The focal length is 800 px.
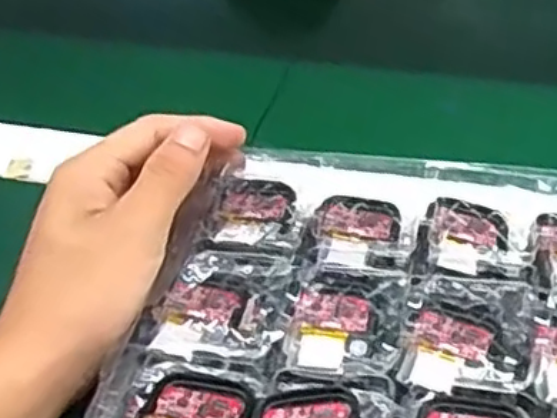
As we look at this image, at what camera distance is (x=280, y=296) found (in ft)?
1.111

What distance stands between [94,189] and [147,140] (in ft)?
0.116

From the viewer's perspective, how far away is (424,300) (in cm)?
32.4

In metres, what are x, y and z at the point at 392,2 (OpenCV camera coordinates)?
(0.184, -0.335, 1.259)

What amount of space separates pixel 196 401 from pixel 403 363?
0.078m

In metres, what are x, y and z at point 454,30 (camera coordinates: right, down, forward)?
(0.302, -0.305, 1.326)

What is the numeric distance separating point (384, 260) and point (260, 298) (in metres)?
0.056

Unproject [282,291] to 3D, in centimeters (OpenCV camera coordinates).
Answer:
(0.2, 3.4, 33.9)

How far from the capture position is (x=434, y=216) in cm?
35.5

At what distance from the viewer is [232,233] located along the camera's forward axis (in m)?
0.363

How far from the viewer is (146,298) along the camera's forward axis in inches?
13.41

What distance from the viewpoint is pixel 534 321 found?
1.018 ft

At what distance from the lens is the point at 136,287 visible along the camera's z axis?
337 millimetres

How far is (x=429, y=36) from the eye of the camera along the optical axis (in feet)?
4.323

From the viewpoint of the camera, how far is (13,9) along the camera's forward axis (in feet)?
3.505

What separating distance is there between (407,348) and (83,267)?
13.2cm
